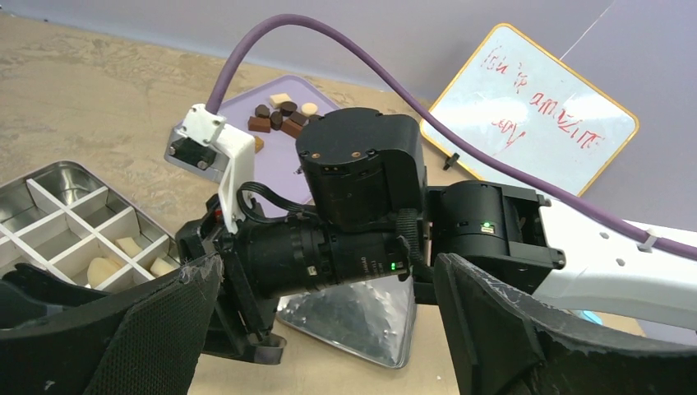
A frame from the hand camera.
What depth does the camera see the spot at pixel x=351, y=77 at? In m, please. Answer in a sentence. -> Relative to the camera, the spot at pixel x=351, y=77 sits at a depth of 0.798 m.
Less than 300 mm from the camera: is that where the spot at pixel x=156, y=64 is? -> nope
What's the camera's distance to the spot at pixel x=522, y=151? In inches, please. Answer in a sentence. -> From where the picture was taken, the spot at pixel x=522, y=151 is about 28.3 in away.
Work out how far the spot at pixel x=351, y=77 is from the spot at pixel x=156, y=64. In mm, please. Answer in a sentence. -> The distance of the spot at pixel x=351, y=77 from the spot at pixel x=156, y=64 is about 392 mm.
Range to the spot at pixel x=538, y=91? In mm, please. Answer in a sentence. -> The spot at pixel x=538, y=91 lies at roughly 706 mm from the camera.
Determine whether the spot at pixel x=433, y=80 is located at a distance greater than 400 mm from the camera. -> yep
